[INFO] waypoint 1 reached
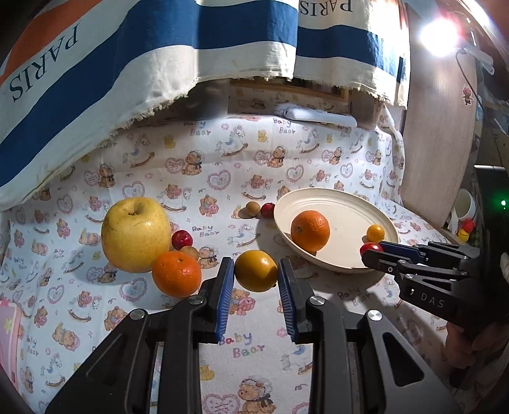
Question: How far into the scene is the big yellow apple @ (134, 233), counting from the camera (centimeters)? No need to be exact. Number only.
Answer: 17

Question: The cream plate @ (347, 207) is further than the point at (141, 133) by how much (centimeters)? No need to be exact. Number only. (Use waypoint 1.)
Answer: 11

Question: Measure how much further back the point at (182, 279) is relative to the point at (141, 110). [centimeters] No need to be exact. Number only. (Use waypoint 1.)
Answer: 5

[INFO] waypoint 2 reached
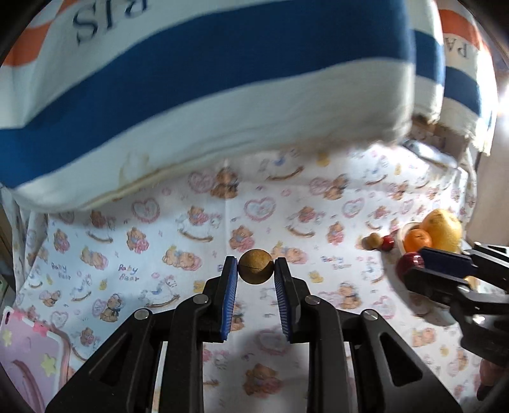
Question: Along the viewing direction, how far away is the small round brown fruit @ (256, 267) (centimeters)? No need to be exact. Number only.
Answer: 12

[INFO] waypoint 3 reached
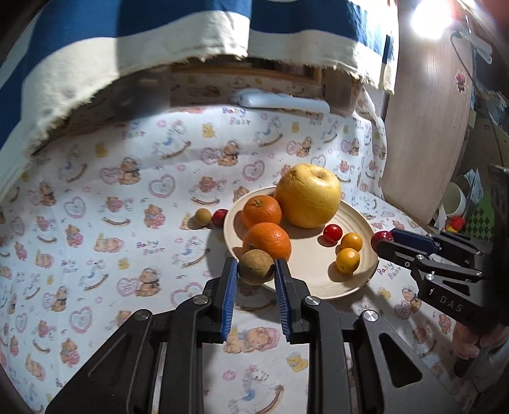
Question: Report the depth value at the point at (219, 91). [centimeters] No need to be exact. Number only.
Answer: 28

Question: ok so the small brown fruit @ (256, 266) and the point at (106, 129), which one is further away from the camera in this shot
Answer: point at (106, 129)

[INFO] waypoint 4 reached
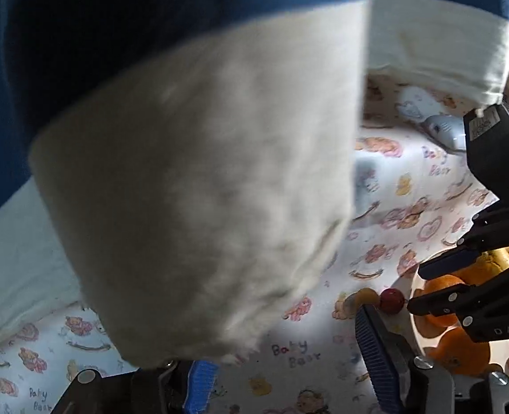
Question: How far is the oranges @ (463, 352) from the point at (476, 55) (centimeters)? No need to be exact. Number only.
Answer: 20

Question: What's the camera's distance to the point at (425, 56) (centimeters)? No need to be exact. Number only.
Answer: 9

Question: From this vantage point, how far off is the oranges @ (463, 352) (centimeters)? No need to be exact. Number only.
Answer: 14

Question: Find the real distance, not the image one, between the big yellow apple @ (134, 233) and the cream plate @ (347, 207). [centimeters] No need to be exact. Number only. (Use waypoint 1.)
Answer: 33

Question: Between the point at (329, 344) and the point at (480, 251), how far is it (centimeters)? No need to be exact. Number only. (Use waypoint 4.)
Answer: 15

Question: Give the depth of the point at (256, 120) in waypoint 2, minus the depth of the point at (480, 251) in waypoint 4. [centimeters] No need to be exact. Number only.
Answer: -4

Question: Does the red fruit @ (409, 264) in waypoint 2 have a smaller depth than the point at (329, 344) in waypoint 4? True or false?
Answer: True

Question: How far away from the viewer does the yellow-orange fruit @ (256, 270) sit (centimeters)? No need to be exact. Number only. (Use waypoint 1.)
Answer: 12

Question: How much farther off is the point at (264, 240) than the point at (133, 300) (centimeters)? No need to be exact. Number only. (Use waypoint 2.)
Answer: 8

